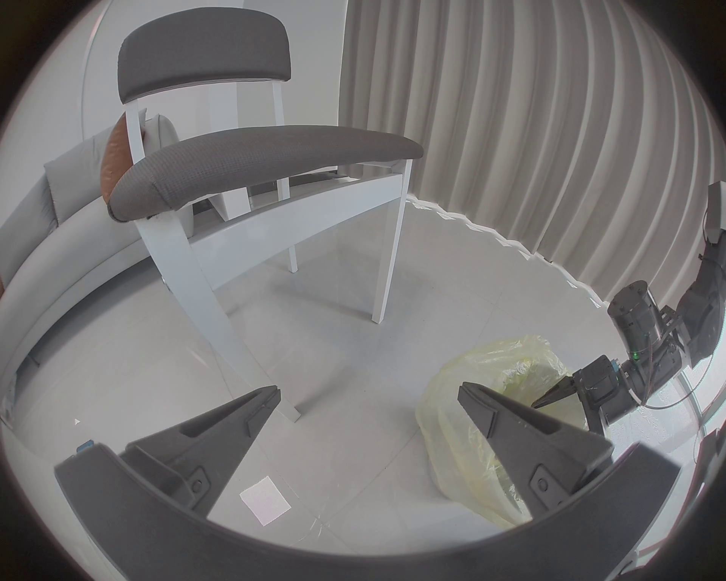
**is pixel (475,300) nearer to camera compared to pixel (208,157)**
Nope.

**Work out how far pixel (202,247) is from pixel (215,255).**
Approximately 0.5 in.

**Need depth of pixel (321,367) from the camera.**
Approximately 17.7 in.

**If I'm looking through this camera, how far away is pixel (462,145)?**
Approximately 38.5 in.

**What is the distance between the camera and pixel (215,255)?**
Approximately 4.3 in.

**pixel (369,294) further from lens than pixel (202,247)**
Yep.

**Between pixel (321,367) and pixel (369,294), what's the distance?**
Approximately 11.5 in.

